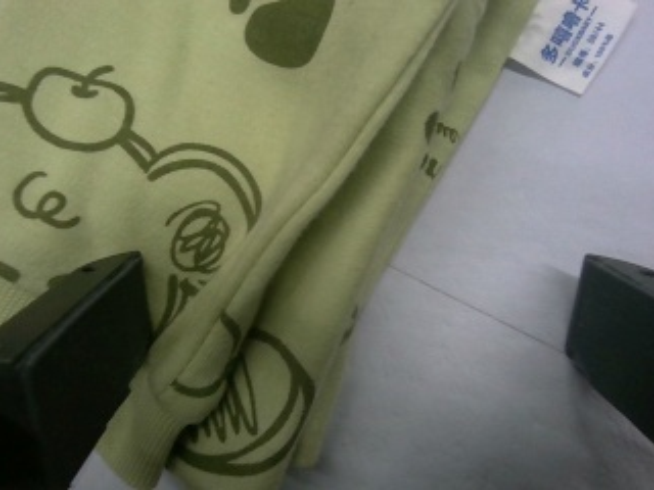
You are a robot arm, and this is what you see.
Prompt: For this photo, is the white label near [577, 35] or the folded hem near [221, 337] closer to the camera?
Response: the folded hem

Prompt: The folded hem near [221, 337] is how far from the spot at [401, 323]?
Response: about 0.046 metres

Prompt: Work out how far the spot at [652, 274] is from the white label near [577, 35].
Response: about 0.065 metres

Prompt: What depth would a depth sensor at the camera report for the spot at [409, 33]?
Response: about 0.077 metres

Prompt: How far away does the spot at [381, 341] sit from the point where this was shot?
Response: about 0.103 metres

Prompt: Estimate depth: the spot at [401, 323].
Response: about 0.103 metres

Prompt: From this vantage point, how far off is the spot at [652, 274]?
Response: about 0.074 metres

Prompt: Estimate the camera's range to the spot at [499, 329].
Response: about 0.099 metres

